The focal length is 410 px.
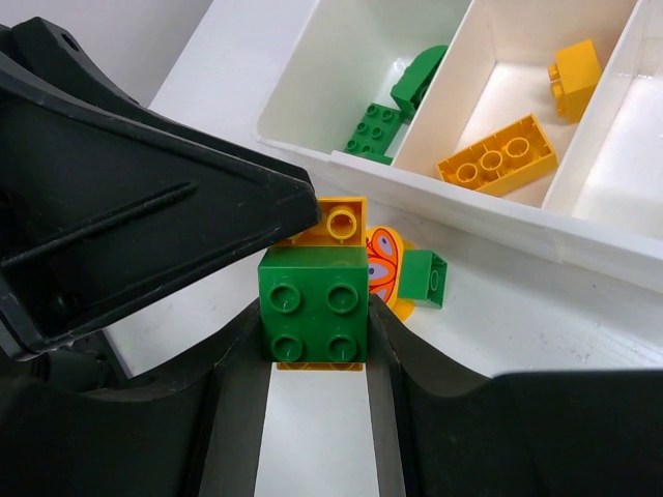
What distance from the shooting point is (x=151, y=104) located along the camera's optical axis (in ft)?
1.851

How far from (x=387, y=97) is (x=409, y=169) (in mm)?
117

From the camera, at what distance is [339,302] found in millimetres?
119

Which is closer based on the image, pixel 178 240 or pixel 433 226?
pixel 178 240

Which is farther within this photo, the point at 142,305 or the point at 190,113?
the point at 190,113

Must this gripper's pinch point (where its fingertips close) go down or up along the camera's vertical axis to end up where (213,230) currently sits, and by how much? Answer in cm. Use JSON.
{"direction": "up", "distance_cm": 2.5}

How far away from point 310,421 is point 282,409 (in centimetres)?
2.7

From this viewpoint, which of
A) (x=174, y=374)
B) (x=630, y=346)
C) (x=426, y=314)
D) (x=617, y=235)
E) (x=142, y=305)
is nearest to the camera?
(x=174, y=374)

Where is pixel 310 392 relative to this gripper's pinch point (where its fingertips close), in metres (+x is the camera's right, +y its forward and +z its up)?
(-0.012, 0.153, -0.085)

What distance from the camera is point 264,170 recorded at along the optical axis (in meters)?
0.113

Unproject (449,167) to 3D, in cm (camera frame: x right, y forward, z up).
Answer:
(7.5, 26.6, 5.5)

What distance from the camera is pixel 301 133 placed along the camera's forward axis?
0.303 metres

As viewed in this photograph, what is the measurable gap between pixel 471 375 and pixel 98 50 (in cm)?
66.4

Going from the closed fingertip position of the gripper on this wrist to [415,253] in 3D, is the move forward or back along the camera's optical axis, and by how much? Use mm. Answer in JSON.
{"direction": "forward", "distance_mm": 106}

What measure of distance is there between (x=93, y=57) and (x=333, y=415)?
57.2 cm

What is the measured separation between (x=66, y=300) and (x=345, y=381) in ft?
0.697

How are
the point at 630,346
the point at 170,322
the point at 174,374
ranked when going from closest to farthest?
the point at 174,374 < the point at 630,346 < the point at 170,322

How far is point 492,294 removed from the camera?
0.831ft

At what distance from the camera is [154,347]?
1.352ft

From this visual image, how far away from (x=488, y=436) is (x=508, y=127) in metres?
0.245

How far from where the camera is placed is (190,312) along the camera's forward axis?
0.398 meters

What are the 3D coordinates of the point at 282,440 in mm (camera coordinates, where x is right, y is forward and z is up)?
(-38, 303, -141)

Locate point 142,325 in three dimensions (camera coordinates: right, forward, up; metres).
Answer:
(-0.203, 0.433, -0.079)

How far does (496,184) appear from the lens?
0.245 m

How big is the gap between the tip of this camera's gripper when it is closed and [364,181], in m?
0.121

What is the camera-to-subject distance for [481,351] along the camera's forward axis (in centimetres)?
24.7

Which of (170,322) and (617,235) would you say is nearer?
(617,235)
